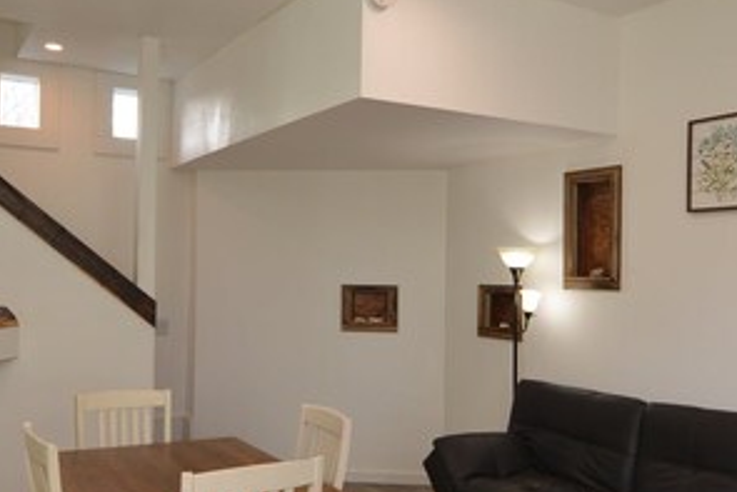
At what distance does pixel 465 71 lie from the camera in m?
3.82

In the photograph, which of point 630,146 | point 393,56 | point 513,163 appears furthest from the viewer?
point 513,163

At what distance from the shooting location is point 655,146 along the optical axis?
13.6 feet

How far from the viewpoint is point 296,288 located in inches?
230

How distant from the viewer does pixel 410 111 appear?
3.79 meters

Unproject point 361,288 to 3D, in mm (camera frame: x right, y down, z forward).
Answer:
(-60, 321, 5807)

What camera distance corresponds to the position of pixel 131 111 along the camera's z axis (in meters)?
6.22

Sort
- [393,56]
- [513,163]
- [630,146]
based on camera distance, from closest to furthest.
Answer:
[393,56]
[630,146]
[513,163]

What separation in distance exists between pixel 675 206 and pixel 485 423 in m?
2.01

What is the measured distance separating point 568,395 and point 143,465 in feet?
7.78

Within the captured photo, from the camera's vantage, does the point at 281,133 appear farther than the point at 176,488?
Yes

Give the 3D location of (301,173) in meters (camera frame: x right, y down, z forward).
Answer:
(-0.51, -0.54, 5.86)

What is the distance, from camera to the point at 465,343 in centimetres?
549

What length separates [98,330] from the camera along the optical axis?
4596 mm

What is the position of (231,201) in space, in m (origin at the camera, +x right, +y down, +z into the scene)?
(-1.04, -0.34, 5.88)

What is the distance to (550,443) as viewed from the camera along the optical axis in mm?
4214

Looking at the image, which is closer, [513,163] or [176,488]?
[176,488]

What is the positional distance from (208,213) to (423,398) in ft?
6.97

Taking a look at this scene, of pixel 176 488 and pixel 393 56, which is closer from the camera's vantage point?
pixel 176 488

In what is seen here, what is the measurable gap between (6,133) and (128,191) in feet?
3.22

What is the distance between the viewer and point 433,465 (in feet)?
13.5

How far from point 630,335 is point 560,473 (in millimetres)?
828

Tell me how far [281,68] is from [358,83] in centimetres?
88
